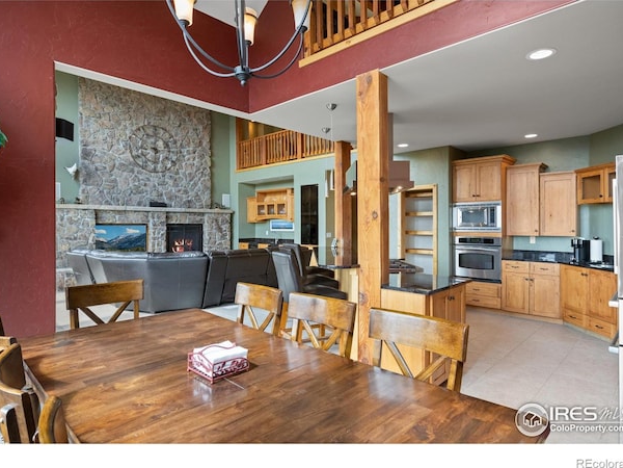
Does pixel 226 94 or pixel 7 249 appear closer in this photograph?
pixel 7 249

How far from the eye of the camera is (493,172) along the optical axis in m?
5.34

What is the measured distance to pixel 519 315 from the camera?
523 centimetres

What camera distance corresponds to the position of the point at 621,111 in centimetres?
399

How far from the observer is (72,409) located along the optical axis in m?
1.11

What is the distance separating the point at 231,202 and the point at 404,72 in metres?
8.14

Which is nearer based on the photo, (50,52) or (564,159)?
(50,52)

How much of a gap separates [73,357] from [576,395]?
3.35 metres

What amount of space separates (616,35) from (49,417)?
11.3ft

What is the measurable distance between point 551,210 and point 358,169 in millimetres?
3745

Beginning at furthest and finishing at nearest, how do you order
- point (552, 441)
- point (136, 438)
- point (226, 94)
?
point (226, 94)
point (552, 441)
point (136, 438)

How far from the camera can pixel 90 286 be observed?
2.23 meters

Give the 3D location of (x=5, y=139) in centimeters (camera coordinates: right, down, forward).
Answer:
(-186, -57, 221)

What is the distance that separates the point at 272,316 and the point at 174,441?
47.4 inches

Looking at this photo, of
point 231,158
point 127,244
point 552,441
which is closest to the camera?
point 552,441

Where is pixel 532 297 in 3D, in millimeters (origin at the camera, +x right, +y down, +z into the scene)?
(3075, 889, 5084)

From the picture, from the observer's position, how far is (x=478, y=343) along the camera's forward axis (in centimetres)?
407

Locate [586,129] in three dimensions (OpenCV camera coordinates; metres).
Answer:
(3.54, -1.35, 4.70)

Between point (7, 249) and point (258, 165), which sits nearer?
point (7, 249)

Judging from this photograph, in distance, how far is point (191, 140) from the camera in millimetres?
9865

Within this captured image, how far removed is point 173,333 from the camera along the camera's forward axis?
1891 mm

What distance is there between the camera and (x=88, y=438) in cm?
96

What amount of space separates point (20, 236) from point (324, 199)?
19.3 ft
